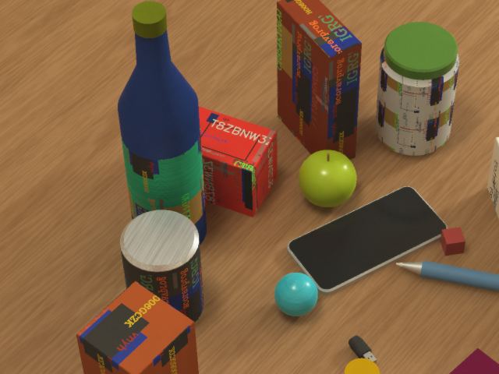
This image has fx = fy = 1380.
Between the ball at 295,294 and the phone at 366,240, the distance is 12 cm.
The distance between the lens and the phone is 141 cm.
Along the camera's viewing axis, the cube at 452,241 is 140 cm out.
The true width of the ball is 4 cm.
